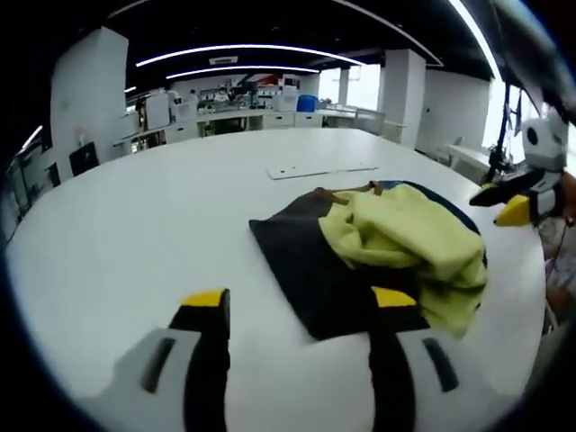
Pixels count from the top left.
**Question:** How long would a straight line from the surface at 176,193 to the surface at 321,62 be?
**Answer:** 7570 mm.

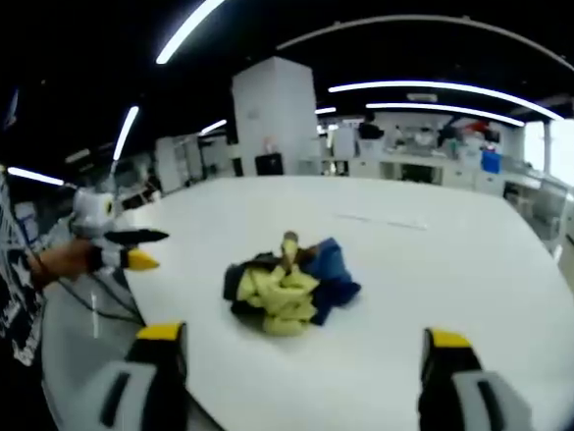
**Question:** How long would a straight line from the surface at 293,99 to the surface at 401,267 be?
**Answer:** 3297 mm.

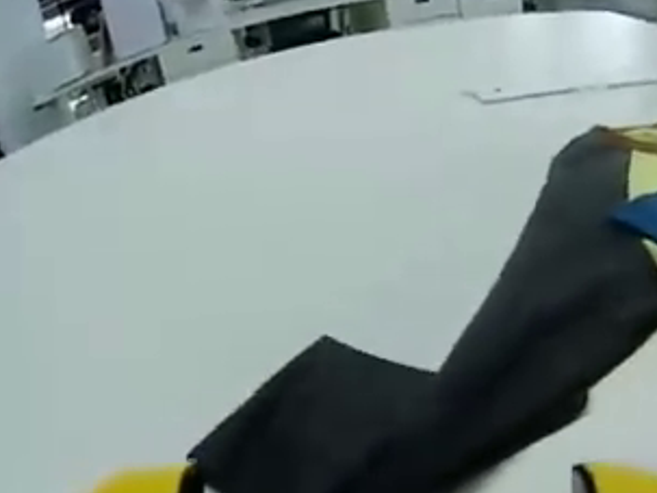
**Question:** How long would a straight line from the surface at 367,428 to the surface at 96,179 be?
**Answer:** 525 mm.

